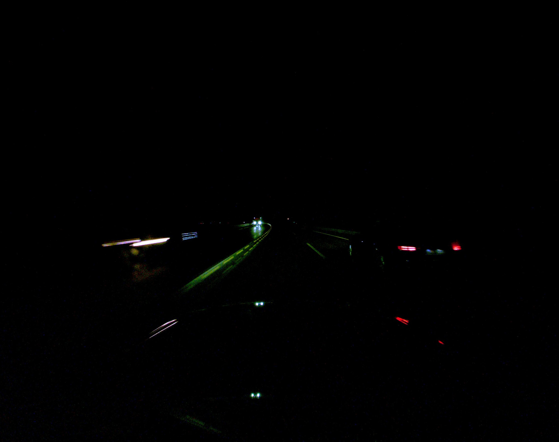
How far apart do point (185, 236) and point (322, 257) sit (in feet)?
25.2

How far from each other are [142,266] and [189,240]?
4786 millimetres

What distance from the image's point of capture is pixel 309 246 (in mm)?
12705

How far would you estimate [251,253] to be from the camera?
10.0 m

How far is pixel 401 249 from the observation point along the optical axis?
5.01 meters

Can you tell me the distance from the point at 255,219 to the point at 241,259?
67679mm

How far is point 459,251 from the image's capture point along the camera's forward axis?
4.17 metres

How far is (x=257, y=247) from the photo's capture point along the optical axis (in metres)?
12.8

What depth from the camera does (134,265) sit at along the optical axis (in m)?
7.61

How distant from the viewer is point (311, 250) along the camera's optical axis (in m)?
11.0

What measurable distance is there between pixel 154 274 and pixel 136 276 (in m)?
0.46

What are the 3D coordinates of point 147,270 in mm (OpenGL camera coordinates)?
(-4386, -1629, -6760)

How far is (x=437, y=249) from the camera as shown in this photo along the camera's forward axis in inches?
168

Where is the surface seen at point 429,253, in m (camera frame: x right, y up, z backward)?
(2.95, -0.67, -4.24)

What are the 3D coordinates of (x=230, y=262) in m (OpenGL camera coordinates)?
(-1.63, -1.29, -6.39)

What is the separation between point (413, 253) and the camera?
4.64 metres
